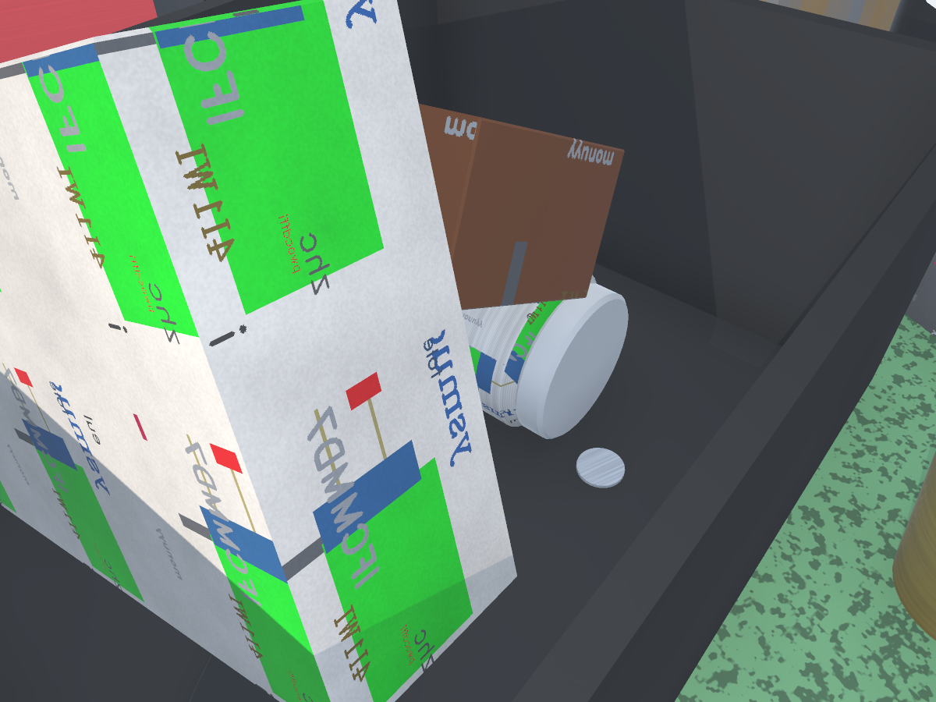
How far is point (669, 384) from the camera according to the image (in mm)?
410

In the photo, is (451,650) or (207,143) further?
(451,650)

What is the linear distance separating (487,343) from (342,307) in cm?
18.8

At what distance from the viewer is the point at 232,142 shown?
13.4 cm

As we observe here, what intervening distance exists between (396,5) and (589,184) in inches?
5.53

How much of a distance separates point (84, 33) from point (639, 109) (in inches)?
58.86

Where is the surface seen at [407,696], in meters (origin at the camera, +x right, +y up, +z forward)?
(-0.022, -0.128, 0.293)

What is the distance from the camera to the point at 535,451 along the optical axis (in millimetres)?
378

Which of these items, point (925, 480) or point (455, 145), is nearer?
point (455, 145)

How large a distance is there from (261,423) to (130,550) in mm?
100

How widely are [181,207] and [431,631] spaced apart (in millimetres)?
117

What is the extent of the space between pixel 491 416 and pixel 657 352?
4.05 inches

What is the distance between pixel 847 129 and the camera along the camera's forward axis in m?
0.35

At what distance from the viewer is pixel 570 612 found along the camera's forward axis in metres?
0.32

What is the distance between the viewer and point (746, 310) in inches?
17.06

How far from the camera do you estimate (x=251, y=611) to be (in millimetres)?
176

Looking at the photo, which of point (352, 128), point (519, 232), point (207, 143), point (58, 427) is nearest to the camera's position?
point (207, 143)

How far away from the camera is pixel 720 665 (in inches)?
11.97

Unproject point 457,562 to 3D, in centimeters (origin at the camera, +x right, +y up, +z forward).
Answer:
(-0.3, -5.2, 19.5)

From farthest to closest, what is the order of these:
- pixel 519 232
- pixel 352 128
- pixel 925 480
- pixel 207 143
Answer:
pixel 925 480, pixel 519 232, pixel 352 128, pixel 207 143

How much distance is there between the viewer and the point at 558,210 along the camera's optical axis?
0.27 meters

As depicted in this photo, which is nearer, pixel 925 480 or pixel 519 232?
pixel 519 232

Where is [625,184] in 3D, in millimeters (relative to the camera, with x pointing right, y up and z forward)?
(88, 93, 440)
